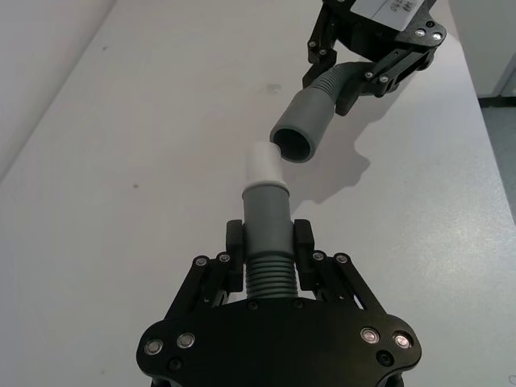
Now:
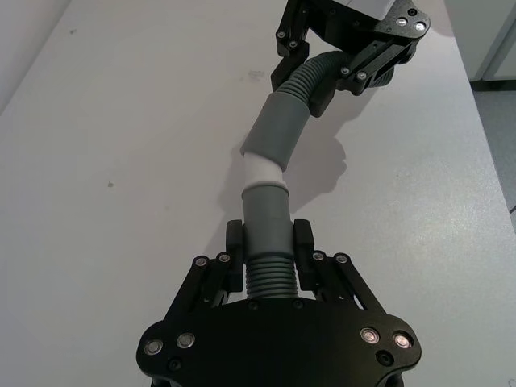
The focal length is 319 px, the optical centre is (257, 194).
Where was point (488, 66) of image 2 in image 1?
[506, 82]
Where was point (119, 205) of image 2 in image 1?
[144, 203]
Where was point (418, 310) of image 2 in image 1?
[421, 307]
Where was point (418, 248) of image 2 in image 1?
[423, 250]
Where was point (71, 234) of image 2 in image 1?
[101, 228]
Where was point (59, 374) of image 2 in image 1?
[89, 350]
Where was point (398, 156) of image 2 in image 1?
[406, 164]
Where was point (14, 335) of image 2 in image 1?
[51, 315]
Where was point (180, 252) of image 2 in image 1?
[199, 247]
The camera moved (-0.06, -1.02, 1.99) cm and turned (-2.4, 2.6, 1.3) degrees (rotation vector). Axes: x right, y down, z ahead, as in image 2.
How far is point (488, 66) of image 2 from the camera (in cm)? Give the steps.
Same point in image 1: (506, 82)
Lens distortion: small
Corrected for the turn = (506, 82) rotated by (2.4, -2.6, -1.3) degrees = (484, 65)
Disparity in x = 484 - 488 = -4 px, too small to triangulate
Depth ~ 110.7 cm
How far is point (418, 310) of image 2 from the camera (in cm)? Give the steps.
Same point in image 1: (421, 307)
Lens distortion: small
Corrected for the turn = (421, 307) rotated by (2.4, -2.6, -1.3) degrees = (403, 286)
Disparity in y = 286 - 310 = -24 px
Pixels from centre = 286 - 194 = 92 px
Depth = (focal length * move down - pixels from centre * move ahead) / disparity = (319 * (-1.02) - 92 * 1.99) / (-24) = (-325.38 - 183.08) / (-24) = -508.46 / (-24) = 21.2 cm
